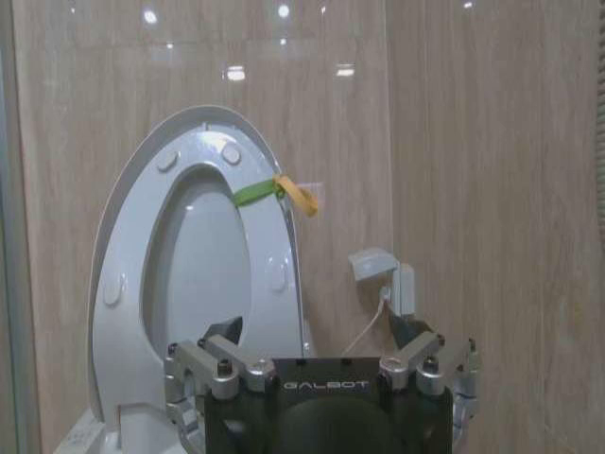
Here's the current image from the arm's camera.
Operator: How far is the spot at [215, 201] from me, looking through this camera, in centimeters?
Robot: 63.9cm.
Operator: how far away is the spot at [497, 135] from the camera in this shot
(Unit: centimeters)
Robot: 45.6cm.
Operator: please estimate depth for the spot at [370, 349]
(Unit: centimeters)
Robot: 91.8cm.
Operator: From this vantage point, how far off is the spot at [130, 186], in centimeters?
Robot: 60.9cm.
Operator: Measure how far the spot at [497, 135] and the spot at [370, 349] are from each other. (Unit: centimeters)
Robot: 60.2cm.
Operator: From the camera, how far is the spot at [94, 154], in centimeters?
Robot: 87.7cm.
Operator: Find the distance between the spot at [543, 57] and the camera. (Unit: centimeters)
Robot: 37.3cm.
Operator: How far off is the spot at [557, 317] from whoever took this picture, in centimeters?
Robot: 36.4cm.
